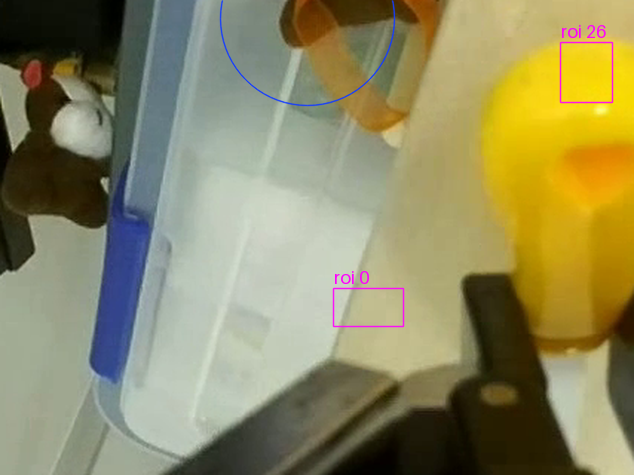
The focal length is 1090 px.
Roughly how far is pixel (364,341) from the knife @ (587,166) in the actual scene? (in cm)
8.7 centimeters
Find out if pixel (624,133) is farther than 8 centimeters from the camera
Yes
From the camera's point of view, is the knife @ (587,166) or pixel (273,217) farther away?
Pixel (273,217)
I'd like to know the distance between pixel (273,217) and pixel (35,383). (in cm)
81.2 centimeters
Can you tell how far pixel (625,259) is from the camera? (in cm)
15.3 centimeters
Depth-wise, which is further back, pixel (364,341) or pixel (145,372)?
Pixel (145,372)
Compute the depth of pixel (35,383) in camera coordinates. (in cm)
112.6 centimeters
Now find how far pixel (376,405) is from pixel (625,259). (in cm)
5.2 centimeters
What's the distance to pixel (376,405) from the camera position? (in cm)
12.1 centimeters
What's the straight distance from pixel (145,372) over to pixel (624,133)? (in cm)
34.3 centimeters
